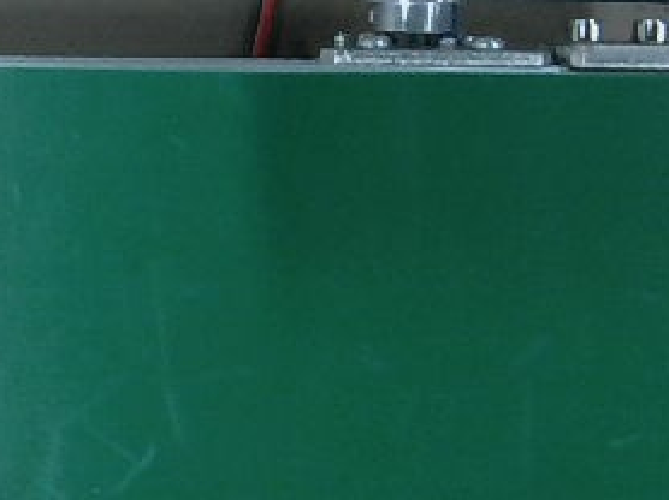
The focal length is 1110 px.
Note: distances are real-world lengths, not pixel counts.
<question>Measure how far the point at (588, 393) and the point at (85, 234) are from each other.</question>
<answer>About 11.5 cm.</answer>
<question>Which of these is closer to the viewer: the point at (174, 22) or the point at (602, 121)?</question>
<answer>The point at (602, 121).</answer>
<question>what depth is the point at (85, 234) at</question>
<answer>About 23.5 cm.</answer>
